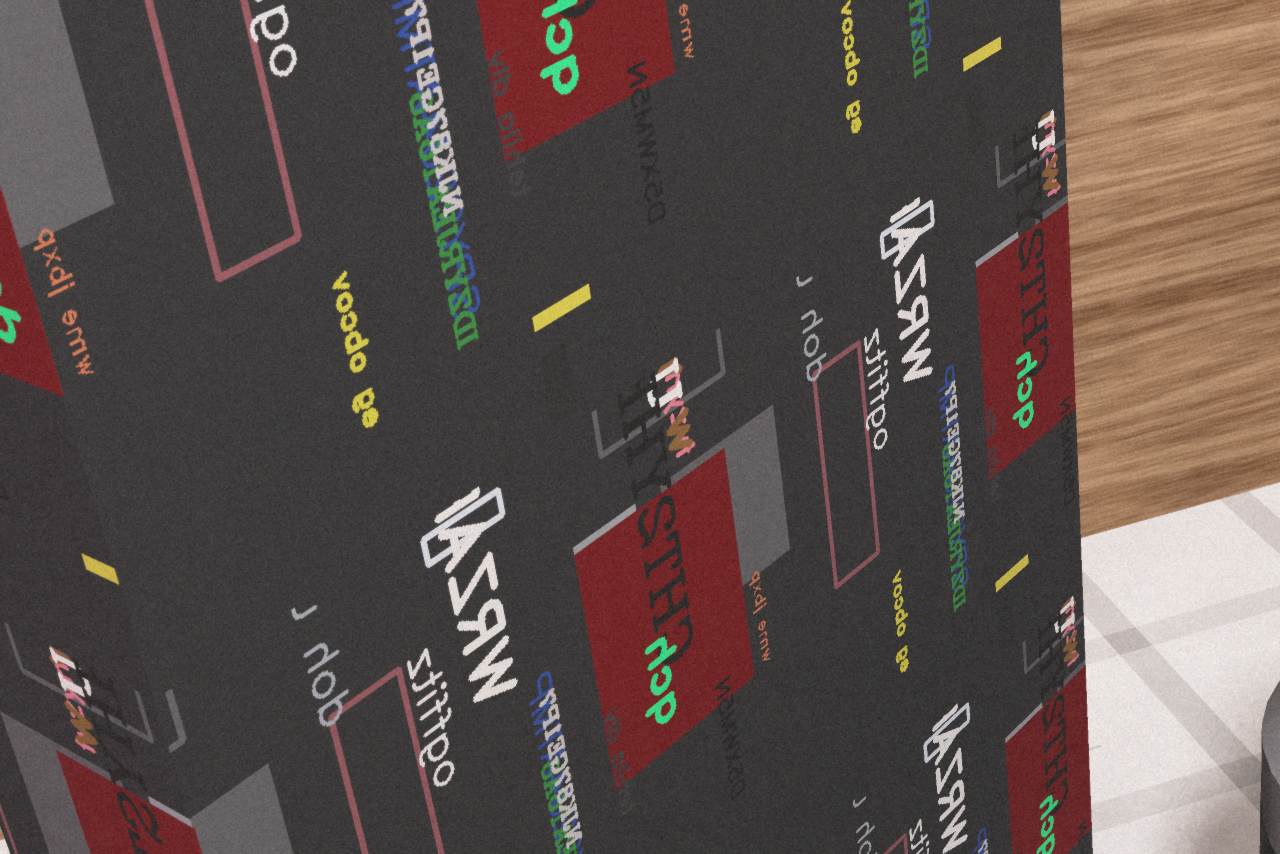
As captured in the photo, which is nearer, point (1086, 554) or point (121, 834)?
point (121, 834)

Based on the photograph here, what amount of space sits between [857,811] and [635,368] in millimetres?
108

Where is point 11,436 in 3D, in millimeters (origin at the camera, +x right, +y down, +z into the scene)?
(-67, 1, 226)

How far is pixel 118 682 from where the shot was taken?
23.6 centimetres

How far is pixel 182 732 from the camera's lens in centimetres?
23.6

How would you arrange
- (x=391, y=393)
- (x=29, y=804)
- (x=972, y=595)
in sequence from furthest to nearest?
(x=972, y=595)
(x=29, y=804)
(x=391, y=393)

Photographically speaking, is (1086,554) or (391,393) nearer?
(391,393)

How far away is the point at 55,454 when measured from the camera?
221 mm

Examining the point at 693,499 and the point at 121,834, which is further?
the point at 693,499

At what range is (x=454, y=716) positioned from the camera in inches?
10.64

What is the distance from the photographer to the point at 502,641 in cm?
27.4

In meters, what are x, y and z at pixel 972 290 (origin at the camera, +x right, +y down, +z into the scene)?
(0.054, -0.022, 0.341)

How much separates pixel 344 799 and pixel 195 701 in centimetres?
3.0

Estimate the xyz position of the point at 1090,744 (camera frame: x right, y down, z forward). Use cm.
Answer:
(10.1, 7.1, 47.1)

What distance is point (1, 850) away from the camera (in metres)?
0.490

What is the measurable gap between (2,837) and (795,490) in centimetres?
43.2

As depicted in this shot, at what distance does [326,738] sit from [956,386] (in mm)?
135

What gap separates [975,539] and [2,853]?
25.5 cm

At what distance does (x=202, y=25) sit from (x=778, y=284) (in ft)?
0.357

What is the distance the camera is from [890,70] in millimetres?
310

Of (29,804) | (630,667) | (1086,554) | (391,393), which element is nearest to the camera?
(391,393)

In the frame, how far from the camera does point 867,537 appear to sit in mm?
335

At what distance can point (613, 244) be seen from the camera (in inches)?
10.71
